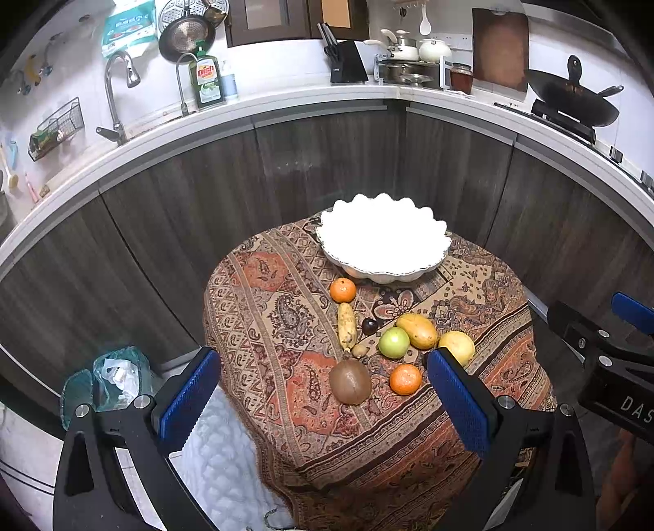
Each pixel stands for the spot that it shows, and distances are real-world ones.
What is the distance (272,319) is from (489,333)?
40.0cm

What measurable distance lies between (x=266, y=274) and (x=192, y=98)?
0.816 metres

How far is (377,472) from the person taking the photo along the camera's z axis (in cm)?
25.1

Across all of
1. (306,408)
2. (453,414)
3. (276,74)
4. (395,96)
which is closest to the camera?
(453,414)

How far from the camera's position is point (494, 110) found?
0.356 meters

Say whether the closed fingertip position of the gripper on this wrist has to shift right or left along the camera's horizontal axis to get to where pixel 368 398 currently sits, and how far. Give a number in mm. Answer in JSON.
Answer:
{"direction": "right", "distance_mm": 65}

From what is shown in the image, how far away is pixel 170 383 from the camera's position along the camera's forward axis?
7.5cm

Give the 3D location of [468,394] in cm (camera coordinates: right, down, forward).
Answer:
(5.1, 4.1, 7.1)

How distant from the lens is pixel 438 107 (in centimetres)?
49.5

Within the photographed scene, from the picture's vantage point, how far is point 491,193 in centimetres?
49.2

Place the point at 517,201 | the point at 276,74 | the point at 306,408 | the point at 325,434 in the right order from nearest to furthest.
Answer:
the point at 325,434, the point at 306,408, the point at 517,201, the point at 276,74

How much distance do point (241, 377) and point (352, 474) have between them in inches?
8.83

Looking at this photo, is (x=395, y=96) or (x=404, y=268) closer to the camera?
(x=404, y=268)

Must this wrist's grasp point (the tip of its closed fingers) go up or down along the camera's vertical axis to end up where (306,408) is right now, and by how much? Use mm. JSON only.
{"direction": "down", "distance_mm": 152}

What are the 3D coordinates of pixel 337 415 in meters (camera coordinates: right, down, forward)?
(0.019, 0.195, 0.317)

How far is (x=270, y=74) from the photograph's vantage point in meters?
0.809

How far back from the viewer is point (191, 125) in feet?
1.321

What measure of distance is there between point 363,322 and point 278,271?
221mm

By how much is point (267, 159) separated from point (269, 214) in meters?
0.159

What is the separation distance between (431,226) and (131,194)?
70.2 cm

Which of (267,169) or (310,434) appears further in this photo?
(267,169)

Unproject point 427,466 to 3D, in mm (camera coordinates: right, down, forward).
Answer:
(141, 258, 248)

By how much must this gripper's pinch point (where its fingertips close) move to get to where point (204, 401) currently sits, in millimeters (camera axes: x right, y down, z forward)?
(-50, 17, -44)

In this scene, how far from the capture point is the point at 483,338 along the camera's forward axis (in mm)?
373

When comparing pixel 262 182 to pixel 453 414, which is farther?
pixel 262 182

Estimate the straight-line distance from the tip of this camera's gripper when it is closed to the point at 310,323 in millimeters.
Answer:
306

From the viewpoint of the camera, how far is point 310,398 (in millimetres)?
336
